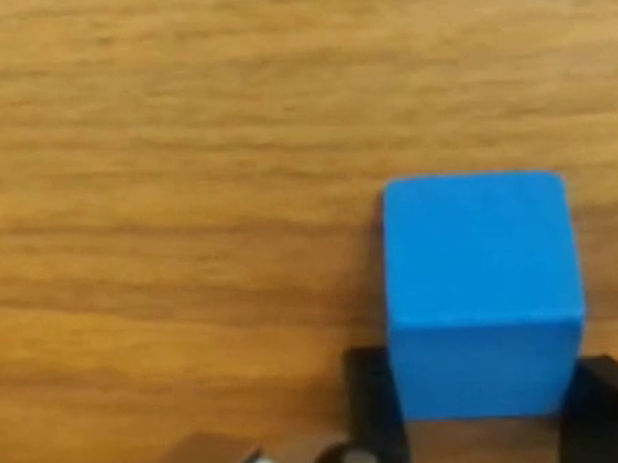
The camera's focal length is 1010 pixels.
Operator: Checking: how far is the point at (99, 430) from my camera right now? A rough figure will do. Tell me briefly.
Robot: The depth of the point at (99, 430) is 17 centimeters.
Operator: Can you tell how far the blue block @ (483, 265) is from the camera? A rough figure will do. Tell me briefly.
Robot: The blue block @ (483, 265) has a depth from the camera of 15 centimeters.
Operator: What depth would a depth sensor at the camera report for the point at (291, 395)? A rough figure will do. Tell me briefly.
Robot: The estimated depth of the point at (291, 395) from the camera is 17 centimeters.
